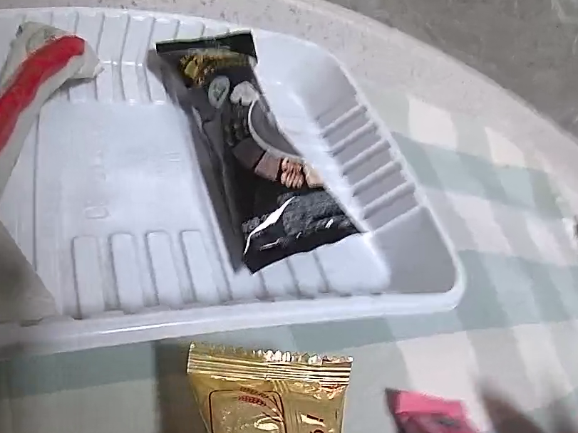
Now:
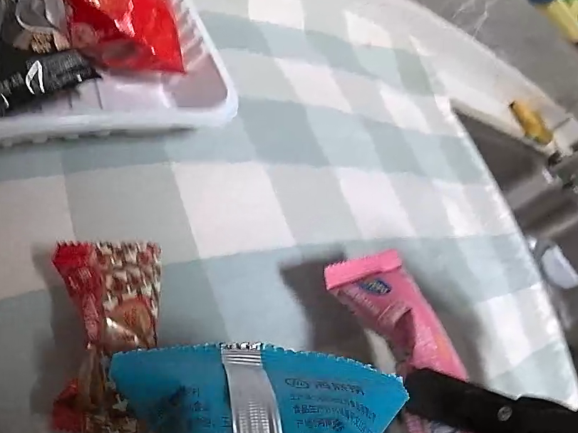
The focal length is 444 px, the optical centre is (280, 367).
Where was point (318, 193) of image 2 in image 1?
[506, 360]
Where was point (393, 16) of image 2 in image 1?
[523, 129]
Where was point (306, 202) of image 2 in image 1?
[499, 373]
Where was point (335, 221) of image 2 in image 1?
[516, 386]
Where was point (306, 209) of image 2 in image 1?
[501, 381]
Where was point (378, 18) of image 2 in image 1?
[510, 132]
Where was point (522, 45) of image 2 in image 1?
out of view
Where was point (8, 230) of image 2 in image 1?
hidden
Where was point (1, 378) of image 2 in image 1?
out of view
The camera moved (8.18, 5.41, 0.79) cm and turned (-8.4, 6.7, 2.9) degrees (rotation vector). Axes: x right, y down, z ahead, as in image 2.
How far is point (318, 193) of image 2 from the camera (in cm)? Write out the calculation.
In image 1: (506, 360)
Lens distortion: too large to triangulate
Depth by eye ≈ 24.0 cm
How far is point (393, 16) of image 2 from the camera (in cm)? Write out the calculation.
In image 1: (523, 129)
Lens distortion: too large to triangulate
Depth by eye ≈ 35.0 cm
